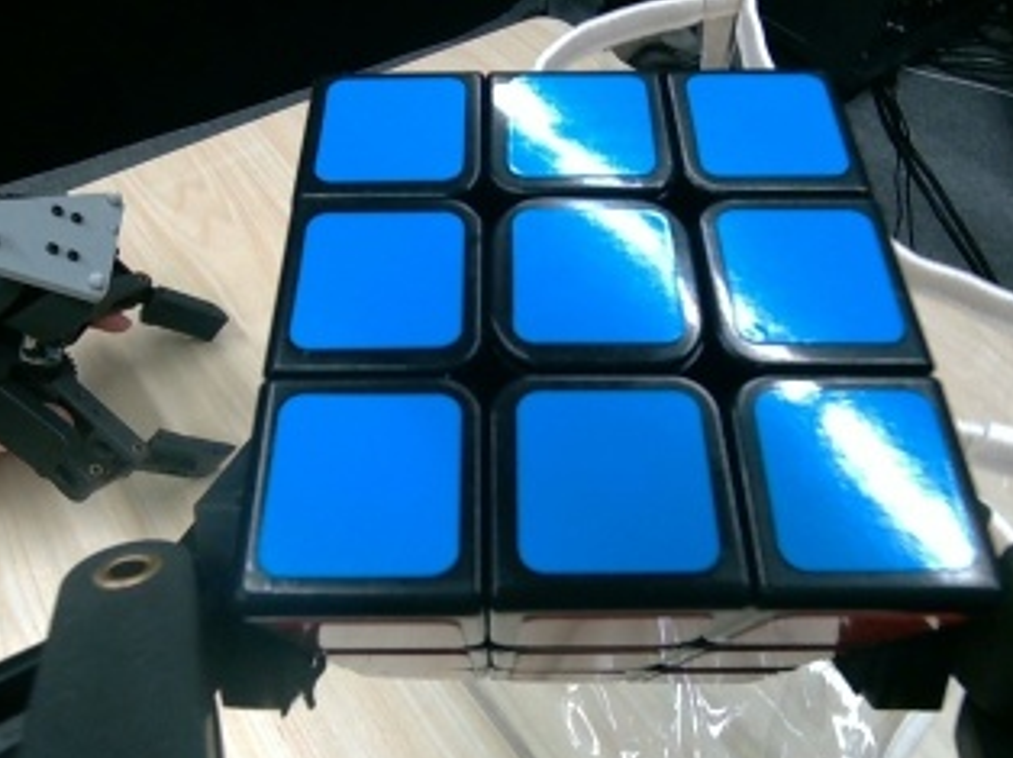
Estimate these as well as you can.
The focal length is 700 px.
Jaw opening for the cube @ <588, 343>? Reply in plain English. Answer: The width across the cube @ <588, 343> works out to 21mm.
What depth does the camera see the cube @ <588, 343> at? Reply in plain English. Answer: Relative to the camera, the cube @ <588, 343> sits at a depth of 72mm.
